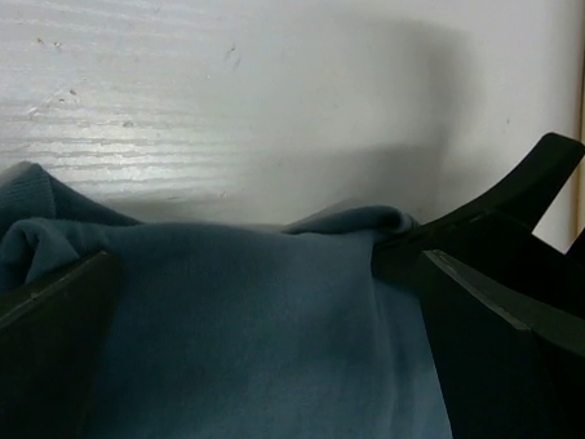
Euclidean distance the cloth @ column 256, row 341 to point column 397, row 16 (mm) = 165
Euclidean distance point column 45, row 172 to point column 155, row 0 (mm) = 64
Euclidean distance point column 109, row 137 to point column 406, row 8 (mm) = 163
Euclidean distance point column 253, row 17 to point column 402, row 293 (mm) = 141
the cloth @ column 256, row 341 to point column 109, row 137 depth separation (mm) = 23
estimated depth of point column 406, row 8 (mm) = 243
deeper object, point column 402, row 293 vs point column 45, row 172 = point column 402, row 293
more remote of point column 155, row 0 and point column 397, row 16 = point column 397, row 16
